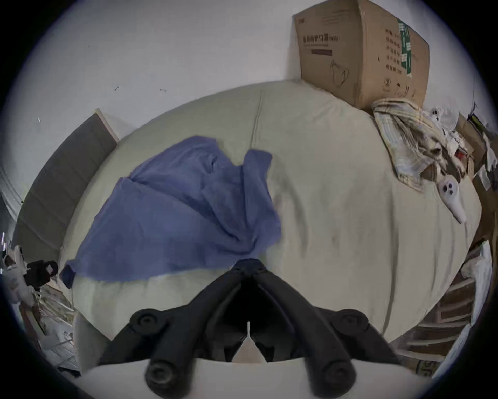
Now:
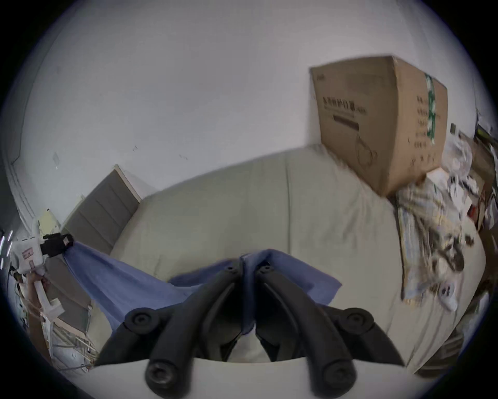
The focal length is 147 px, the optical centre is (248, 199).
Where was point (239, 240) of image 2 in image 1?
[205, 131]
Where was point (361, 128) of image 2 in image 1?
[334, 53]
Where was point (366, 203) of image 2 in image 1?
[340, 108]
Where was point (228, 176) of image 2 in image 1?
[205, 101]
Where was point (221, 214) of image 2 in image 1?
[192, 121]
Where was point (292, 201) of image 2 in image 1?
[263, 104]
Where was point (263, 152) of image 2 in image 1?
[242, 83]
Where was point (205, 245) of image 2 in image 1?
[171, 142]
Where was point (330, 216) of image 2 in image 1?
[301, 111]
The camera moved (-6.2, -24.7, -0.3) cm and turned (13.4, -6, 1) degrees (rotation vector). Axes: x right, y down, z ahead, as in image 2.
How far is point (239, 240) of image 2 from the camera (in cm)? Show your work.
Same point in image 1: (205, 131)
Lens distortion: too large to triangulate
Depth ≈ 48.2 cm
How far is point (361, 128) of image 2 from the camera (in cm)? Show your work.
Same point in image 1: (334, 53)
Lens distortion: too large to triangulate
Depth ≈ 43.4 cm
